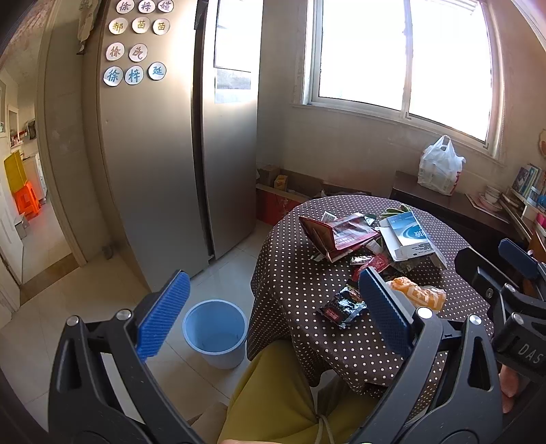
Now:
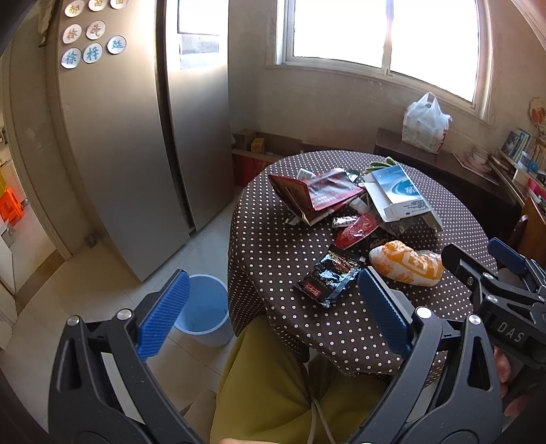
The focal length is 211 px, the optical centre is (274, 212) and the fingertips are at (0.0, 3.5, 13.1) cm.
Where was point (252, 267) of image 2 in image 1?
[281, 293]
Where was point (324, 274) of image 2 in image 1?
[342, 302]
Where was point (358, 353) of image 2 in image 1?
[366, 367]
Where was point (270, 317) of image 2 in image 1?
[294, 335]
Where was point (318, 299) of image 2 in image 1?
[336, 322]
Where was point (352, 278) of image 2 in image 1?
[365, 306]
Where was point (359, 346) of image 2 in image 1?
[368, 361]
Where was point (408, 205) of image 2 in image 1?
[416, 247]
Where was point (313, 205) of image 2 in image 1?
[335, 245]
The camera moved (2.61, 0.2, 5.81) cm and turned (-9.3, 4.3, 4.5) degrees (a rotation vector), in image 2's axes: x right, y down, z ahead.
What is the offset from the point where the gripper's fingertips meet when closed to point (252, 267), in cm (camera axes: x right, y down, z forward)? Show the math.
Match in image 1: (281, 293)
Lens distortion: too large to triangulate
Depth by eye ≈ 28.0 cm
Right of the camera ≈ -3.1 cm
Down from the camera ≈ 7.5 cm
From the fingertips = (right, down, depth) - fingertips = (-3.1, 7.5, 28.0) - (0.0, 3.5, 13.1) = (-3.1, 4.0, 14.9) cm
Between the fingers? no
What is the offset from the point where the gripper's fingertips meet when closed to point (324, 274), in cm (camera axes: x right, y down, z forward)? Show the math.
Match in image 1: (342, 302)
Lens distortion: too large to triangulate
Depth by eye ≈ 25.5 cm
Right of the camera ≈ 6.3 cm
Down from the camera ≈ 7.8 cm
From the fingertips = (right, down, depth) - fingertips = (6.3, 7.8, 25.5) - (0.0, 3.5, 13.1) = (6.3, 4.3, 12.4) cm
Between the fingers? no
